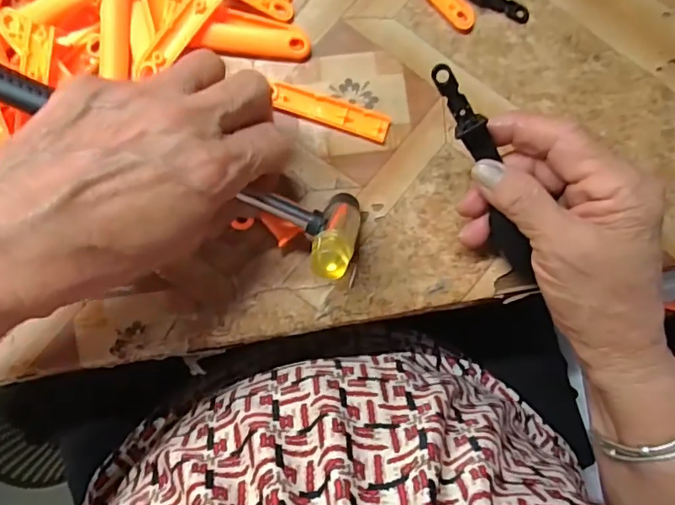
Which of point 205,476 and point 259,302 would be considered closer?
point 205,476

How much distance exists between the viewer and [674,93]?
12.14 inches

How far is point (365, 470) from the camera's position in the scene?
0.242 m

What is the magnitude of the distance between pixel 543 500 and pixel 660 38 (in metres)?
0.275

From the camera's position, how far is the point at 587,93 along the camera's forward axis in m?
0.308

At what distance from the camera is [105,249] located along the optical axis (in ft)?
0.663

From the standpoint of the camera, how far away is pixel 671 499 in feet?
0.872

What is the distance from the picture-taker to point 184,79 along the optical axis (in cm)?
23.7

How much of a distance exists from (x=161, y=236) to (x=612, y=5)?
0.950 ft

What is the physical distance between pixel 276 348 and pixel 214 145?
215 mm

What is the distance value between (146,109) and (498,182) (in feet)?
0.523

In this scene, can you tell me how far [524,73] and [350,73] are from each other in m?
0.103

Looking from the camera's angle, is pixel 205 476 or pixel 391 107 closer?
pixel 205 476

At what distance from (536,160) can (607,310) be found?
80 millimetres

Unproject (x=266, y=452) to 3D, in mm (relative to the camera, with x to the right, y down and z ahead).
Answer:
(-33, 94, 250)

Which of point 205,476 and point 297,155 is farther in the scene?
point 297,155

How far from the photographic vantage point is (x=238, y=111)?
23.7 cm

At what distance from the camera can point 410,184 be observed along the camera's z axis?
301 mm

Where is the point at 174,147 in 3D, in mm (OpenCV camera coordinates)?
(-63, -41, 209)

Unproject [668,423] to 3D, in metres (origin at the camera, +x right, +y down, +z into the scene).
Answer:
(0.166, 0.085, 0.253)

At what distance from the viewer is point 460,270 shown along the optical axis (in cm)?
30.0

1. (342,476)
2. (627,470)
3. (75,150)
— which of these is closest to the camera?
(75,150)

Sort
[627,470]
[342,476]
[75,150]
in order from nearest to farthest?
[75,150] → [342,476] → [627,470]
